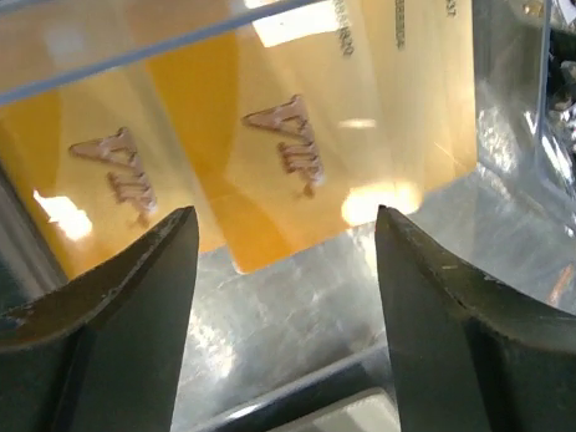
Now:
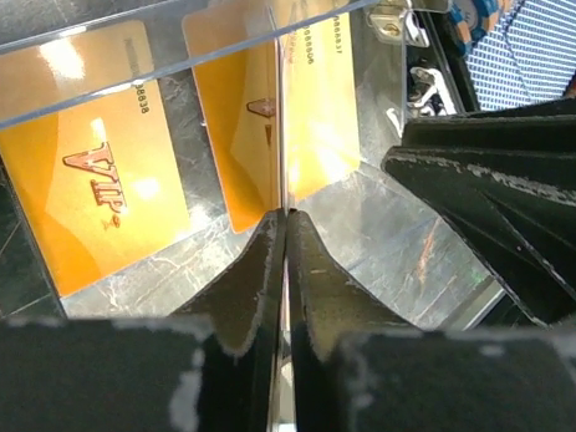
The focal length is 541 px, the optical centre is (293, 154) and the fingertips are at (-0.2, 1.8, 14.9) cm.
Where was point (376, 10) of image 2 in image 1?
out of view
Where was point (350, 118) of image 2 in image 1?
[465, 109]
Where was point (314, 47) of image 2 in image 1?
[408, 12]
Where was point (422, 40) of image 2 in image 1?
out of view
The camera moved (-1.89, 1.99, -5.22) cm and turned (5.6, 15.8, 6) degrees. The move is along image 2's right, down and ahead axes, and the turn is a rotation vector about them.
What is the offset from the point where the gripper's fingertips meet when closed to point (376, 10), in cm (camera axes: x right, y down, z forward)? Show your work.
Same point in image 1: out of view, so can't triangulate
Depth by eye ≈ 20.8 cm
Right of the camera = (x − centre x) × depth ÷ focal length = (376 − 293) × 20.8 ÷ 541 = 3.2 cm
Down from the camera = (y − centre y) × depth ÷ focal length = (10 − 154) × 20.8 ÷ 541 = -5.5 cm
Offset = (right, down, depth) − fingertips = (3.2, -5.5, 20.8) − (-0.2, 1.8, 14.9) = (3.4, -7.3, 5.9) cm
Would closing now pinch that exact spot? no
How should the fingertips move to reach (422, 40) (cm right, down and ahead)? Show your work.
Same point in image 1: out of view, so can't triangulate
Depth by eye ≈ 21.0 cm
Right of the camera = (x − centre x) × depth ÷ focal length = (422 − 293) × 21.0 ÷ 541 = 5.0 cm
Down from the camera = (y − centre y) × depth ÷ focal length = (40 − 154) × 21.0 ÷ 541 = -4.4 cm
Offset = (right, down, depth) − fingertips = (5.0, -4.4, 21.0) − (-0.2, 1.8, 14.9) = (5.2, -6.2, 6.1) cm
Would closing now pinch that exact spot? no
